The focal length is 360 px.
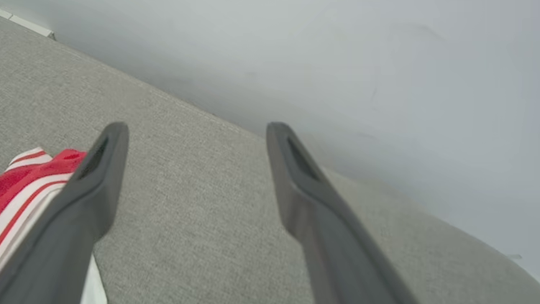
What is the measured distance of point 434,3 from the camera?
0.345 metres

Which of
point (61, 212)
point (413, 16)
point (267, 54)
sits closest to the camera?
point (61, 212)

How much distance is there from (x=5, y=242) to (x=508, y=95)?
47.0 centimetres

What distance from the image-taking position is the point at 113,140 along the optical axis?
90 mm

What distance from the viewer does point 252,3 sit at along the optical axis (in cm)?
39.0

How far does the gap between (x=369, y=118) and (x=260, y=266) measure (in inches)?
11.14

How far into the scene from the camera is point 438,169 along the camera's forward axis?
1.740 feet

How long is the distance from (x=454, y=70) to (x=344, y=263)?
0.381 metres

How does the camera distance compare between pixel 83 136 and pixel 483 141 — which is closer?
pixel 83 136

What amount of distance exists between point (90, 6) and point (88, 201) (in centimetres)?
49.3

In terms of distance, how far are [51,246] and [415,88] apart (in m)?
0.429

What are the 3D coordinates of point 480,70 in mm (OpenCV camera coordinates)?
(208, -83, 391)

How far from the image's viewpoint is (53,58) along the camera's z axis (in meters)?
0.316

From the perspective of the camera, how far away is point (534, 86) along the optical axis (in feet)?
1.275

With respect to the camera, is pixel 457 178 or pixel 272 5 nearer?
pixel 272 5

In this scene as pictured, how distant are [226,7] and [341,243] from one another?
382mm

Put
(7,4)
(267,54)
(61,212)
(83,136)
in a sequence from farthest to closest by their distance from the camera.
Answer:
(7,4)
(267,54)
(83,136)
(61,212)

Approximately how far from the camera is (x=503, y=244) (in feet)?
2.058

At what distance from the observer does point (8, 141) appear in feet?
0.820

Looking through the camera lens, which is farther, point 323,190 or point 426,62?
point 426,62

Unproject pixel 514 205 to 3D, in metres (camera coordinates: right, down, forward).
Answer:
(0.320, 0.069, 0.545)

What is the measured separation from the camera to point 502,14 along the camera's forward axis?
0.339 meters

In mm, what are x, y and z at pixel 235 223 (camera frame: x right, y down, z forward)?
(-28, 56, 284)
